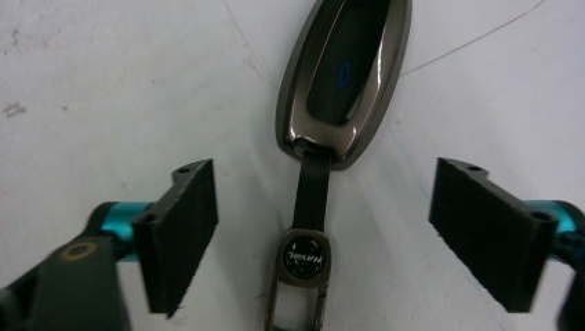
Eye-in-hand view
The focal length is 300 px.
**Find the distance between the key fob and the camera. Use centimeters. Just the number.**
11.2

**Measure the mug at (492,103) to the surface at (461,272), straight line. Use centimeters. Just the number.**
mug not found

